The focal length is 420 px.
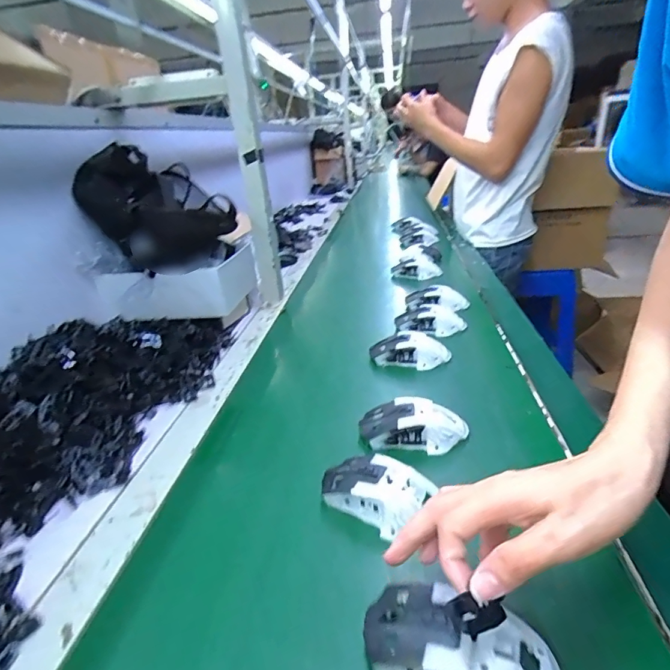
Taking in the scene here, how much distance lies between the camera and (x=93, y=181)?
70.4 centimetres

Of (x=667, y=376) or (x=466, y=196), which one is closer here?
(x=667, y=376)

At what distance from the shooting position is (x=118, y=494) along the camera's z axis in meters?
0.424

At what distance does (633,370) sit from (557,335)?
1.617m

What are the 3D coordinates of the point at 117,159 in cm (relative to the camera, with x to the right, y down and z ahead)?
(-39.0, -31.5, 74.8)

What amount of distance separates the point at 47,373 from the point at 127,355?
9.4 centimetres

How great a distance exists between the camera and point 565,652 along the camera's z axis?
30.8cm

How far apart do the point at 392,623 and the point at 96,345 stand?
51.1cm

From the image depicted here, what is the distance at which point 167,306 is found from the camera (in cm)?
73.7

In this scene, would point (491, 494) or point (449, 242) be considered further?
point (449, 242)

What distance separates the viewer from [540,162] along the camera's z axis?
107.7 cm

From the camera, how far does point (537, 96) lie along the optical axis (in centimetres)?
96.9

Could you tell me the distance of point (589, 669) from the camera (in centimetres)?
29.3

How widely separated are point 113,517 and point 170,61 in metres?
1.937

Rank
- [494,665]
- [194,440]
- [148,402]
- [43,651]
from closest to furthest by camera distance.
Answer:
[494,665], [43,651], [194,440], [148,402]

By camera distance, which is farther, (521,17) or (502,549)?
(521,17)

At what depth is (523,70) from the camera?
94.2cm

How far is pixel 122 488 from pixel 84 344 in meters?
0.242

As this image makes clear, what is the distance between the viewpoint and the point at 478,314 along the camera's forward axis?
0.757 m

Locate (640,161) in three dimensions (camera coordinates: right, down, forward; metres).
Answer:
(0.194, -0.110, 0.264)

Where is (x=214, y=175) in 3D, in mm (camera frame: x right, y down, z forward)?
(-355, -472, 1231)

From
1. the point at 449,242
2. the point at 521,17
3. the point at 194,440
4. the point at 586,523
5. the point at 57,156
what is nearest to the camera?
the point at 586,523

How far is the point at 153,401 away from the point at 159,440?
0.081 metres
